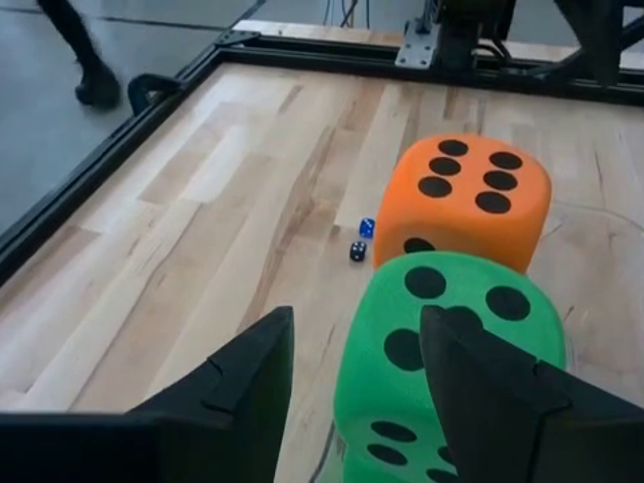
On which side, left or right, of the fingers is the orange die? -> right
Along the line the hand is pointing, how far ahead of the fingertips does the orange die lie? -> 11.4 centimeters
